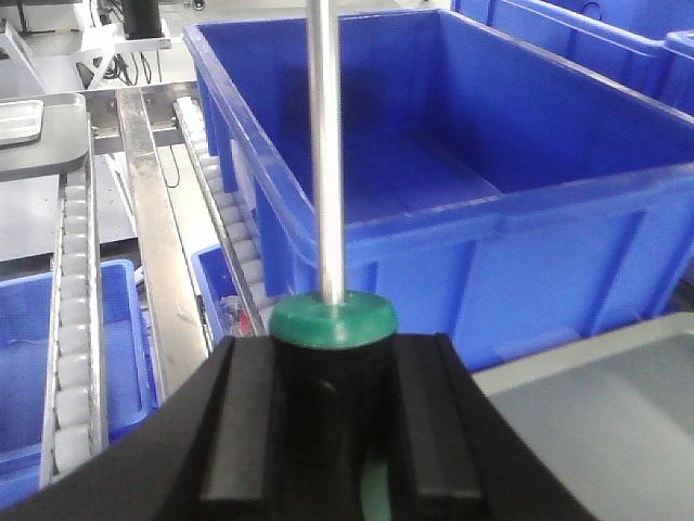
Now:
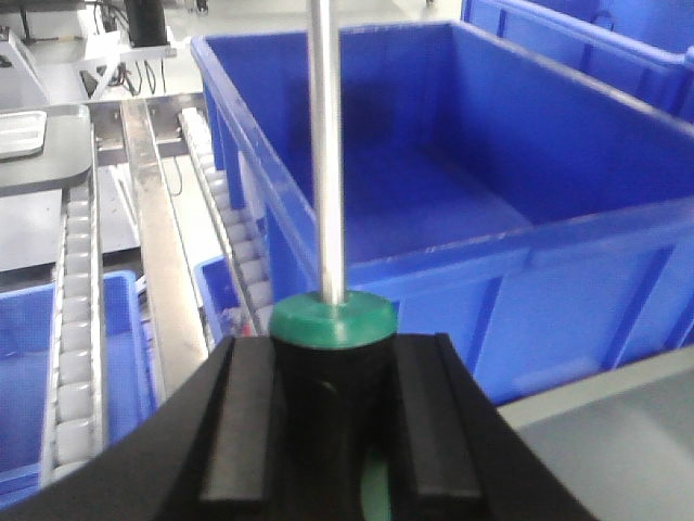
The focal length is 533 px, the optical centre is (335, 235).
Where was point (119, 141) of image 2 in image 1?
[115, 130]
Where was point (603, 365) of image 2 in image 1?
[581, 332]
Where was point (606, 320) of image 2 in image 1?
[582, 288]
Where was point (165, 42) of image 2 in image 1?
[160, 34]
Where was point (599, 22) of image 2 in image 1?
[587, 12]
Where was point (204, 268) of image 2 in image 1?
[201, 257]
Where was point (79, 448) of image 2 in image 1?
[78, 414]
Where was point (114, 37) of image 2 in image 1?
[110, 29]
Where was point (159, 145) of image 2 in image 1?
[155, 134]
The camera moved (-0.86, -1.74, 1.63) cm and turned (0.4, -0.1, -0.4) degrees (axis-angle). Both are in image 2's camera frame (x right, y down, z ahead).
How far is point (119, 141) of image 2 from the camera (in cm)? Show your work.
Same point in image 1: (115, 130)
Lens distortion: small
Corrected for the turn = (115, 130) rotated by (-0.4, 0.1, 0.4) degrees = (117, 132)
Disparity in y = 132 − 141 = -9 px, too small to triangulate
Estimated depth ≈ 90.9 cm
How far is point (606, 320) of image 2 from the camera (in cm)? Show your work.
Same point in image 1: (582, 288)
Lens distortion: small
Corrected for the turn = (582, 288) rotated by (-0.4, 0.1, 0.4) degrees = (583, 294)
Disparity in y = 294 − 320 = -26 px
Pixels from centre = 294 − 235 = 59 px
Depth = (focal length × move down − pixels from centre × move ahead) ÷ disparity = (533 × (-1.74) − 59 × 1.63) ÷ (-26) = (-927.42 − 96.17) ÷ (-26) = -1023.59 ÷ (-26) = 39.4 cm
